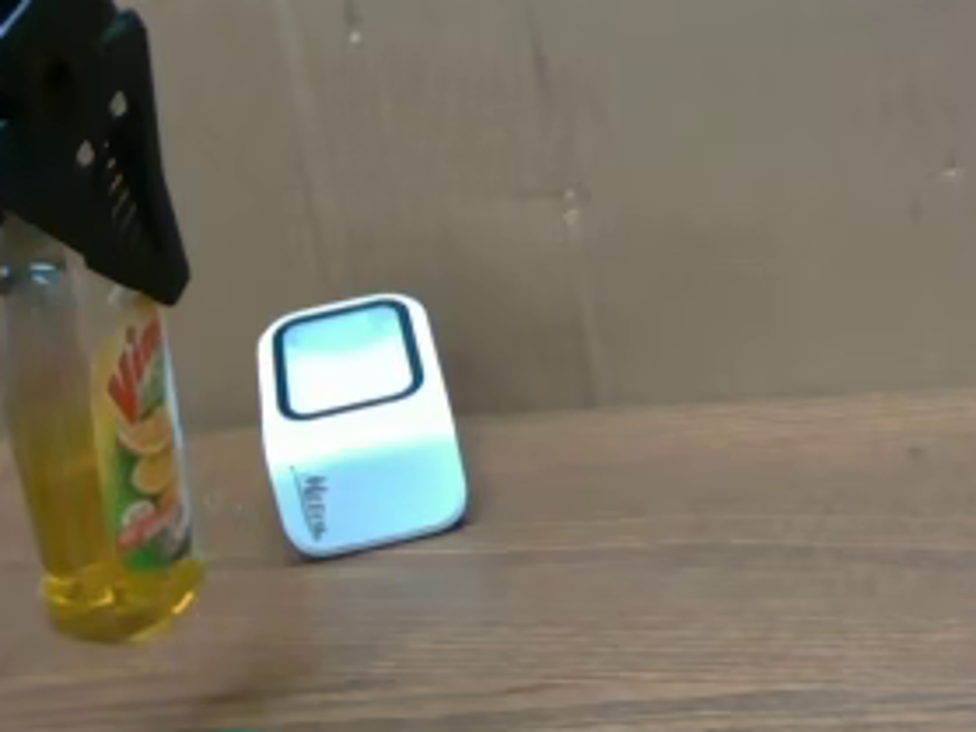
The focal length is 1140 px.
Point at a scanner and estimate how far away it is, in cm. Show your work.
Location: (351, 418)
Endpoints: (263, 447), (451, 403)
Apparent span = √((451 − 263)² + (447 − 403)²) = 193 px
Actual span ≈ 9.0 cm
Distance = focal length × actual span ÷ apparent span = 1140 × 9.0 ÷ 193 = 53.2 cm
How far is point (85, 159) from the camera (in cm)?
29.3
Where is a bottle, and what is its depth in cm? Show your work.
Location: (99, 464)
Endpoints: (13, 444), (177, 411)
Apparent span = √((177 − 13)² + (444 − 411)²) = 167 px
Actual span ≈ 4.9 cm
Distance = focal length × actual span ÷ apparent span = 1140 × 4.9 ÷ 167 = 33.4 cm
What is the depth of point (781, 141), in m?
0.560
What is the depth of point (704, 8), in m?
0.542
